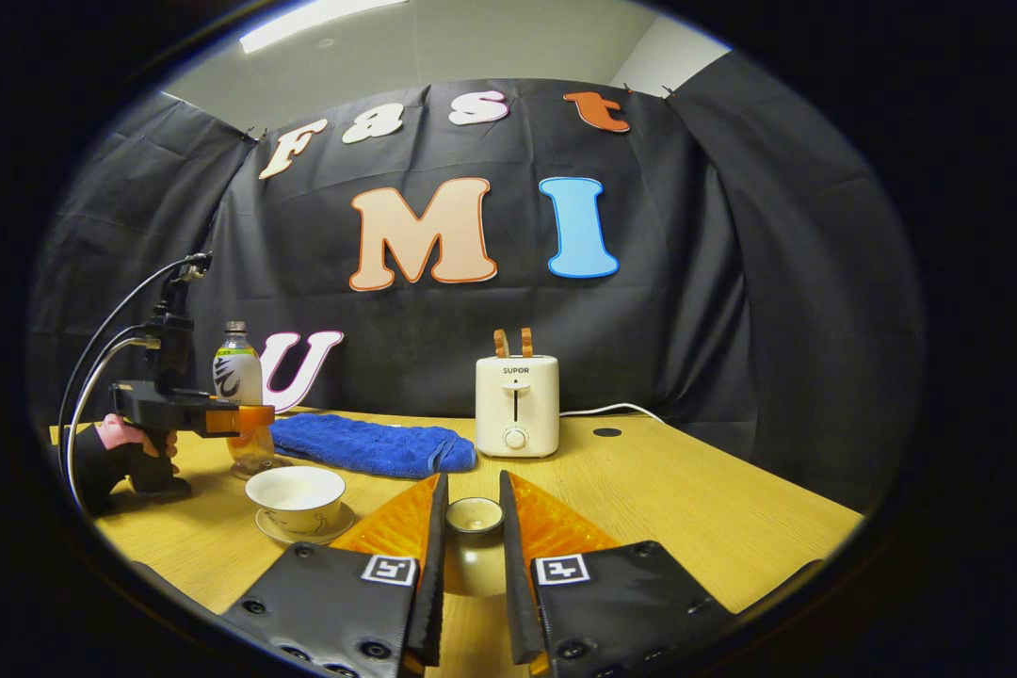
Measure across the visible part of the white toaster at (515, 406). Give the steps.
Actual size ≈ 12.5 cm
Edge pixels: (476, 406), (558, 406)
Apparent size = 558 − 476 = 82 px
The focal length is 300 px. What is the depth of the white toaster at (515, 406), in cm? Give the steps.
Distance = focal length × actual size / apparent size = 300 × 12.5 / 82 = 45.7 cm
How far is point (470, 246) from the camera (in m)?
0.689
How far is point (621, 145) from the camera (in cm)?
60.9
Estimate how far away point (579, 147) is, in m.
0.631
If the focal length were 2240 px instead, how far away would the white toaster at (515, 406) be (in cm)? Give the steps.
Distance = focal length × actual size / apparent size = 2240 × 12.5 / 82 = 341.5 cm
